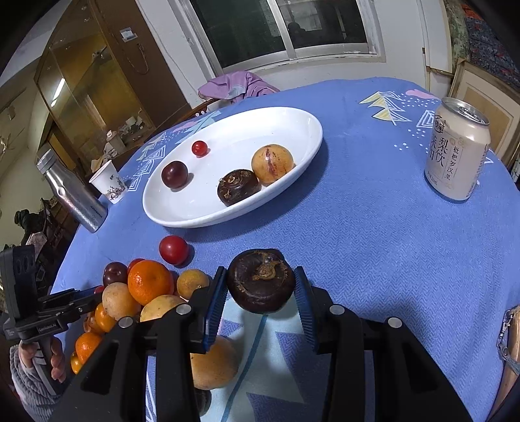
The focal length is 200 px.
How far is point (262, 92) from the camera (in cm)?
76.6
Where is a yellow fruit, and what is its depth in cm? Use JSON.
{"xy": [271, 164], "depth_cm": 18.8}
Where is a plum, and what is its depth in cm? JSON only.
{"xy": [175, 174], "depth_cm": 25.4}
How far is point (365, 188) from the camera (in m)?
0.181
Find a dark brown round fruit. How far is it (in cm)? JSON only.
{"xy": [261, 281], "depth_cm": 10.9}
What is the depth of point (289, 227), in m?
0.182
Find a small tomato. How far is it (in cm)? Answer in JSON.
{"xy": [199, 148], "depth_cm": 30.6}
